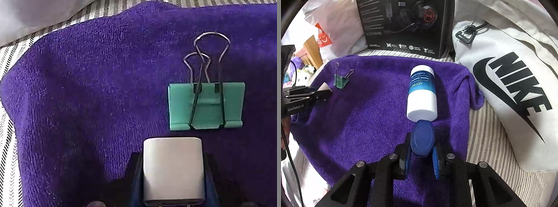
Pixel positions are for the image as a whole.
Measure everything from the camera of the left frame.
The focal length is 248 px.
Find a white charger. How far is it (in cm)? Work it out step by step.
Position in the image: (173, 170)
Edge pixels: (143, 186), (204, 185)
Apparent span = √((204 - 143)² + (186 - 185)²) = 61 px
Real span ≈ 2.5 cm
Distance from the camera = focal length · real span / apparent span = 248 · 2.5 / 61 = 10.2 cm
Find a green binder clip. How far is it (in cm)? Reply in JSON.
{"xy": [206, 106], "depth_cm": 12.9}
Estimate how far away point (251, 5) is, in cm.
15.0
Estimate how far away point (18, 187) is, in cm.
11.8
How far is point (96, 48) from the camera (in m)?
0.134
